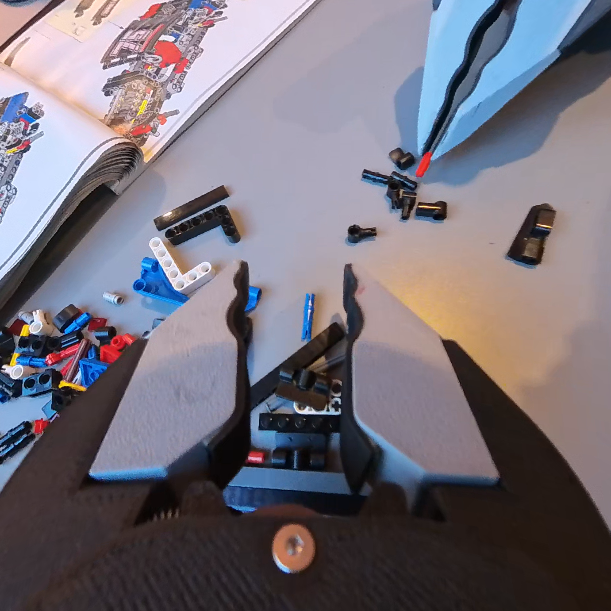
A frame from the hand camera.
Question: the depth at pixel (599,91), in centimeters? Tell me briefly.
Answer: 21.4 centimeters from the camera.

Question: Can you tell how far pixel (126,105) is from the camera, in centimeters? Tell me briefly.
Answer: About 24.7 centimeters from the camera.

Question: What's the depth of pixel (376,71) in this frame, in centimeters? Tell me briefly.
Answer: Somewhere near 23.8 centimeters.

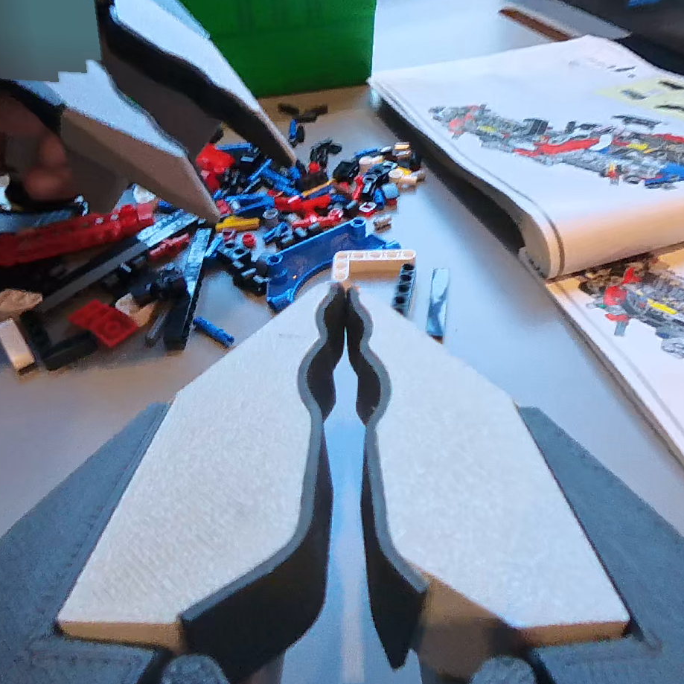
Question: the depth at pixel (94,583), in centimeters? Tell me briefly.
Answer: 6.8 centimeters from the camera.

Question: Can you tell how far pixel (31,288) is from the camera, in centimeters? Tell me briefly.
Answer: About 29.9 centimeters from the camera.

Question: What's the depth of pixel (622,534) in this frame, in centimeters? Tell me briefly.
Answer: Somewhere near 7.4 centimeters.

